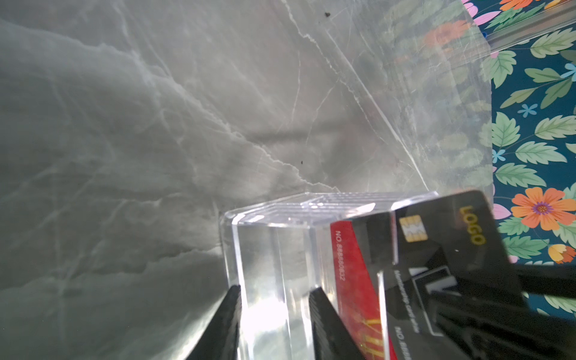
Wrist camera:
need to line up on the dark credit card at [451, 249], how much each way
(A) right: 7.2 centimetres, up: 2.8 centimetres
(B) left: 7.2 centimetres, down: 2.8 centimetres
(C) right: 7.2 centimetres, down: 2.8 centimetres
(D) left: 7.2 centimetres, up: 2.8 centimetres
(A) right: 7.2 centimetres, up: 2.8 centimetres
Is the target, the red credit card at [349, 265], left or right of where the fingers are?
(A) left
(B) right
(B) right
